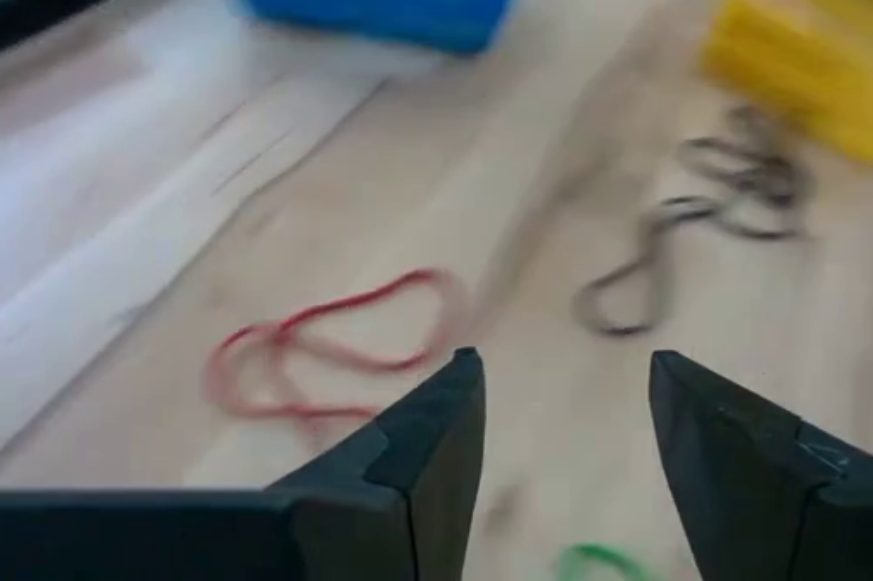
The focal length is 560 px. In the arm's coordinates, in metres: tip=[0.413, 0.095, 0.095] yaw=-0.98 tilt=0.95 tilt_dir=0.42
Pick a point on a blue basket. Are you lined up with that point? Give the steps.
Blue basket: at (432, 2)
Where the gripper would land if it went straight down: (484, 488)
Offset right in the image: about -0.040 m
Offset up in the image: about 0.213 m
Image right, in the arm's axes = (cos(yaw), sin(yaw)) = (cos(-0.98), sin(-0.98)) = (0.557, -0.830)
Image up, in the arm's axes = (-sin(yaw), cos(yaw)) = (0.830, 0.557)
Move = offset right * image right + offset up * image up = -0.040 * (0.557, -0.830) + 0.213 * (0.830, 0.557) = (0.155, 0.152) m
Target = tip + move = (0.413, 0.095) + (0.155, 0.152) = (0.568, 0.247) m
Distance to move = sqrt(0.155^2 + 0.152^2) = 0.217 m
Lined up (within 0.02 m)? 0.217 >= 0.02, so no
